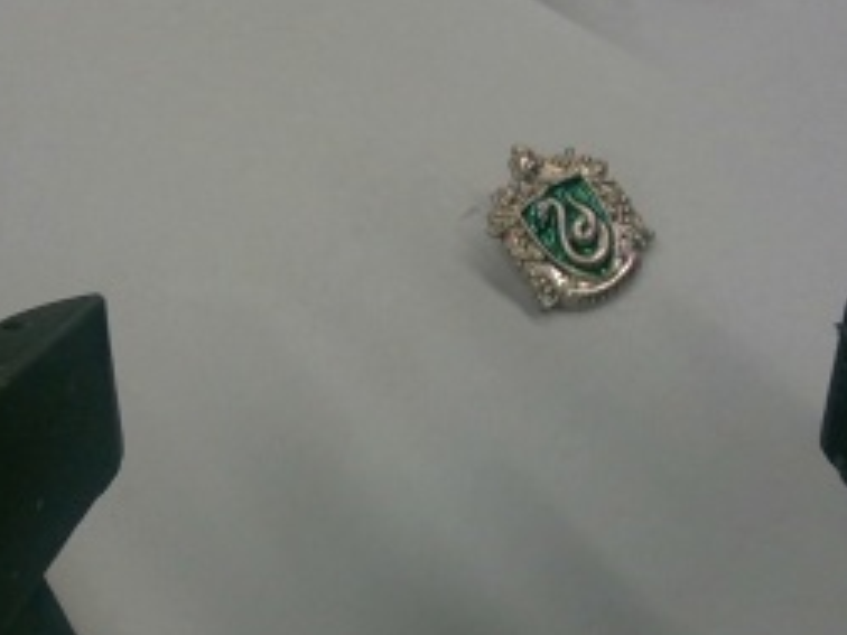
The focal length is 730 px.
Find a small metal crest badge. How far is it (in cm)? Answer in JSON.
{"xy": [566, 226], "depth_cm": 16.4}
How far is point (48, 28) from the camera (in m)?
0.235
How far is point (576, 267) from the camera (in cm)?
16.2
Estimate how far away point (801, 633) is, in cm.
12.6
